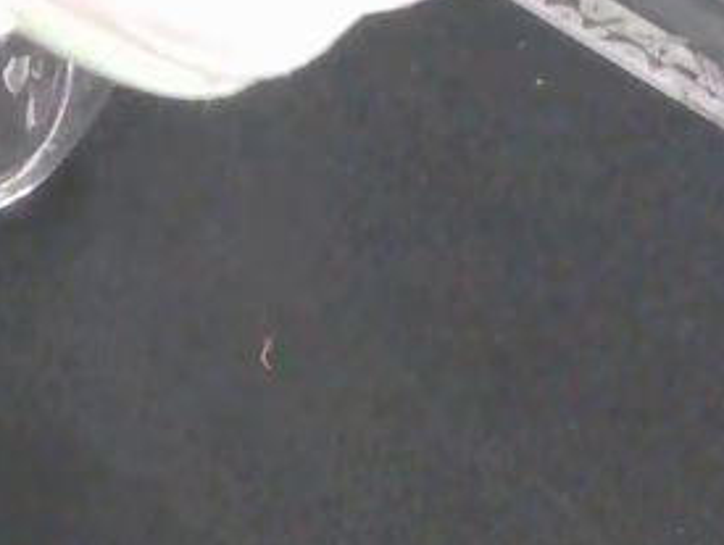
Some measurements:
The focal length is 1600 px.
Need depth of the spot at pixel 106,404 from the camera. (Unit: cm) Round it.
~26cm

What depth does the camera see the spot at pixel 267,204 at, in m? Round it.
~0.28m

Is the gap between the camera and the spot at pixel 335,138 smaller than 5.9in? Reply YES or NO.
NO

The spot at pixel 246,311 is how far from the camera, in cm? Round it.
~27cm

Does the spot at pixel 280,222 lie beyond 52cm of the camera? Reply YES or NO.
NO

